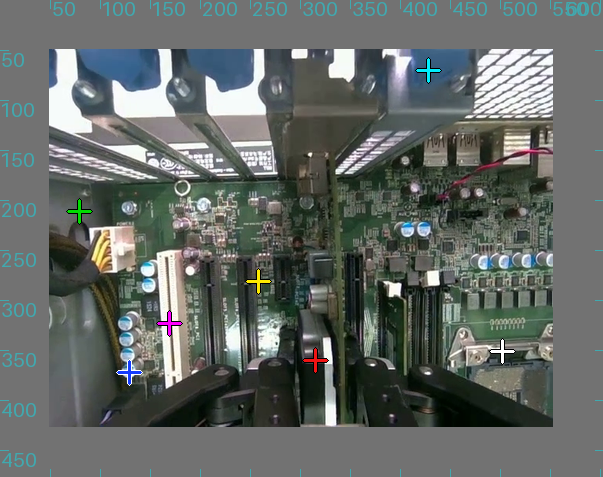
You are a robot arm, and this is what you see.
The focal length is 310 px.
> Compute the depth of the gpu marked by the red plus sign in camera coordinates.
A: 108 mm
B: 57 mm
A
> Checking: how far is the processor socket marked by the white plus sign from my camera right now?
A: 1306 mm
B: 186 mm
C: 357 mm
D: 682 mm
B
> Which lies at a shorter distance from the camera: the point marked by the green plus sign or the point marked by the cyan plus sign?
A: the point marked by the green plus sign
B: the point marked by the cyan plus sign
B
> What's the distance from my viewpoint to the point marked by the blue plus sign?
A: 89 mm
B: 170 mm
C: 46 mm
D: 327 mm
B
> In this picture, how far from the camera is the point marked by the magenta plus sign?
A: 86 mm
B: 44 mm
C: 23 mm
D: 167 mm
D
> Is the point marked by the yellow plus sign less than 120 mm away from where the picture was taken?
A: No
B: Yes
A
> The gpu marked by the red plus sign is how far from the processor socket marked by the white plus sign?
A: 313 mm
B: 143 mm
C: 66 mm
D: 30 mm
B
